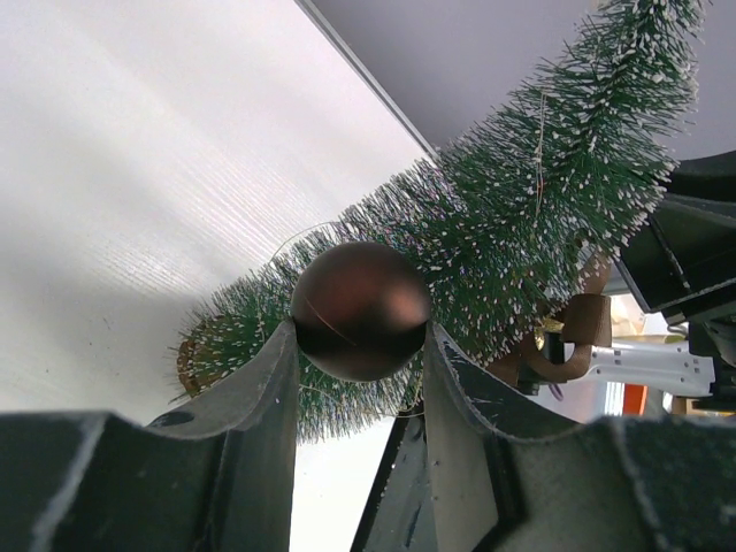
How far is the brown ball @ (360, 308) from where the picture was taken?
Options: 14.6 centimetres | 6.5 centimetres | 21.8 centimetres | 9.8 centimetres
14.6 centimetres
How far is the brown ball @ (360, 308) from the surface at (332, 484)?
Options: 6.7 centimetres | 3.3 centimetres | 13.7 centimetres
6.7 centimetres
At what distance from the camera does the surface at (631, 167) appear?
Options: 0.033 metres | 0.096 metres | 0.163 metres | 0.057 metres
0.163 metres
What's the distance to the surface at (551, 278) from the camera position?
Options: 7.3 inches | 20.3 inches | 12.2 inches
7.3 inches
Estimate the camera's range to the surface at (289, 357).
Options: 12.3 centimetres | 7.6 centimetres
12.3 centimetres
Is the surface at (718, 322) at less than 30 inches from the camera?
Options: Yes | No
Yes
